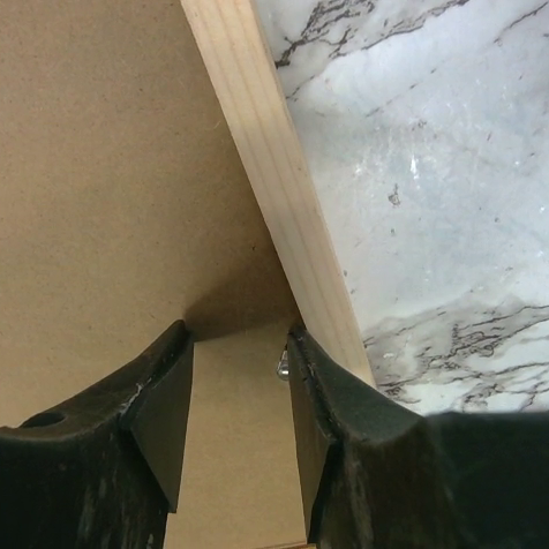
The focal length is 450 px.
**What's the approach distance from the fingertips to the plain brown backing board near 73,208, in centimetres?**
~2.2 centimetres

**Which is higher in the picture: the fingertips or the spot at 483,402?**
the fingertips

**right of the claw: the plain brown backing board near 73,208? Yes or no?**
no

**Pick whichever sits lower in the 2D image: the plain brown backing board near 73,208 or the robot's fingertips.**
the robot's fingertips

